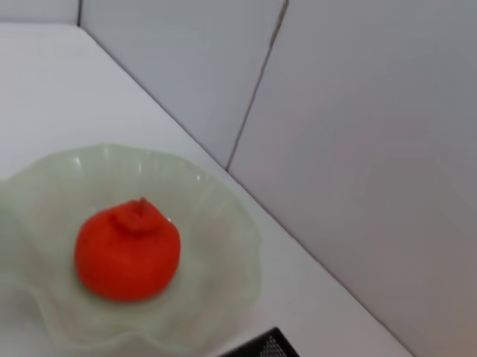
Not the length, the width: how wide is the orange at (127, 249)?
8.3 cm
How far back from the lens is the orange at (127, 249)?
35.2 cm
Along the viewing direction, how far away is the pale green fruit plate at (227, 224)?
42.4 cm
